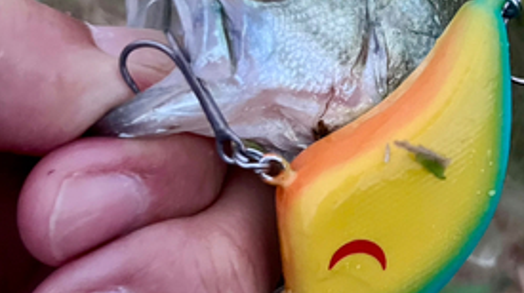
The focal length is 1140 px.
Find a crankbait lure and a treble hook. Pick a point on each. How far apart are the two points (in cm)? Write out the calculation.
Crankbait lure: pixel (357, 219), depth ~ 14.6 cm
Treble hook: pixel (208, 109), depth ~ 14.6 cm
Offset across the image ~ 2.4 cm
Depth offset = 14.6 - 14.6 = 0.0 cm
Total distance = sqrt(offset across the image**2 + depth offset**2) = sqrt(2.4**2 + 0.0**2) = 2.4 cm
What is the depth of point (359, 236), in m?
0.15
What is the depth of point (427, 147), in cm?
14.7
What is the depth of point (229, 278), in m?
0.16
